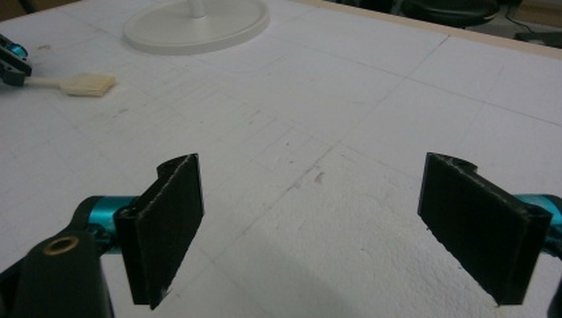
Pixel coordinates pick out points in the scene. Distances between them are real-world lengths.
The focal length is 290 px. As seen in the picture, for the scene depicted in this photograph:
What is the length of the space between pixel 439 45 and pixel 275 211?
11.63 inches

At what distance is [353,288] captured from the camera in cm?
14.5

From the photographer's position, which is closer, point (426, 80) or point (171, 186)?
point (171, 186)

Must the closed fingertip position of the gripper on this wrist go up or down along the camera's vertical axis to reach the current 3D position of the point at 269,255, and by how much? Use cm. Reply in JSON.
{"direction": "down", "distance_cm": 4.7}

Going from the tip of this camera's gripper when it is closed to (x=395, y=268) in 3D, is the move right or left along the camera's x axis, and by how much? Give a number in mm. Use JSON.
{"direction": "right", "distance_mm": 52}

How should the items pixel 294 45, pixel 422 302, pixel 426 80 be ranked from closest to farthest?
pixel 422 302
pixel 426 80
pixel 294 45

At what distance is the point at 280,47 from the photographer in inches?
13.92

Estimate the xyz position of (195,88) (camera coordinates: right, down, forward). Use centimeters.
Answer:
(-8.7, -7.2, 29.3)

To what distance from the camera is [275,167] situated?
0.683 feet

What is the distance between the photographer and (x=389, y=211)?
0.18 meters

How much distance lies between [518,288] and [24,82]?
0.43m

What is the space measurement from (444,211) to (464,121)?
183mm

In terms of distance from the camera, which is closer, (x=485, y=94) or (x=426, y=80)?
(x=485, y=94)

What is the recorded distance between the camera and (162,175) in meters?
0.08

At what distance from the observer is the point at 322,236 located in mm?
166

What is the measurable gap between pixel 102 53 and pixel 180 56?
4.29 inches

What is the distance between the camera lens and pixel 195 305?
0.468 feet

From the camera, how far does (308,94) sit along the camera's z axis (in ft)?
0.90

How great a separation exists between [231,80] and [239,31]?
0.10 metres

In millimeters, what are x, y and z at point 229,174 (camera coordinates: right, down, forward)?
(-36, 11, 205)

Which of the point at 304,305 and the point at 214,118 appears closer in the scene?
the point at 304,305

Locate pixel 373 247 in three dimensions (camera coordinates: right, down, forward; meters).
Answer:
(0.051, 0.049, 0.160)

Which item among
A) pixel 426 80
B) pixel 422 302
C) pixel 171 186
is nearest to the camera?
pixel 171 186

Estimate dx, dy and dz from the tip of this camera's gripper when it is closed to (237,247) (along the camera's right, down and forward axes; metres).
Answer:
(-0.033, 0.044, 0.052)

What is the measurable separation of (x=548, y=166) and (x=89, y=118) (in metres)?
0.37

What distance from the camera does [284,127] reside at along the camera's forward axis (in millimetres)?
240

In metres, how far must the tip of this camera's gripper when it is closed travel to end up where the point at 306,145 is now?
0.11
